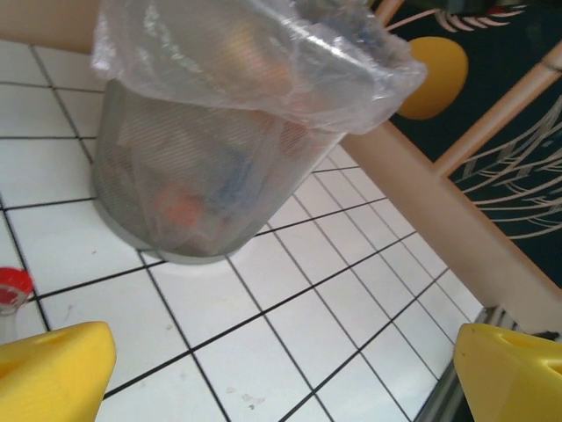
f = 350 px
Question: Which of the two, the surface at <493, 371> or the surface at <335, 61>, is further from the camera?
Answer: surface at <335, 61>

Question: What is the true 3D distance from the surface at <335, 61> to the surface at <128, 286>? (in cm) Round it. Digits only.
Answer: 28

Question: Am I right that the surface at <473, 380> is closer to the camera than the surface at <404, 53>, or not? Return a boolean.
Answer: true

Question: Estimate the camera's range to the surface at <128, 286>. (in cm) Round it. Digits only.
Answer: 34

Question: How far away from the viewer does the surface at <26, 402> sit? (in cm) Round it. Digits only.
Answer: 6

Question: From the surface at <26, 402>, how far is the surface at <493, 371>? (in cm) Round it. Digits only.
Answer: 10

